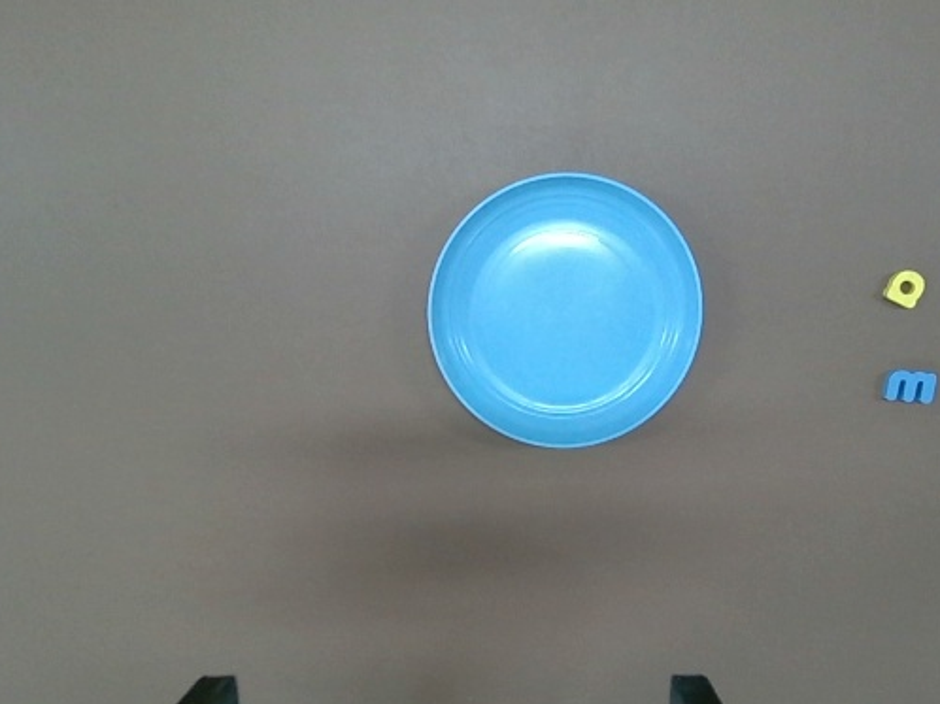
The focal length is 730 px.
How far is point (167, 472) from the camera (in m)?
0.575
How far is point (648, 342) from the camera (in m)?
0.542
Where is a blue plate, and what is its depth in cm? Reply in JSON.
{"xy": [565, 289], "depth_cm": 53.6}
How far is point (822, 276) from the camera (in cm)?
54.2
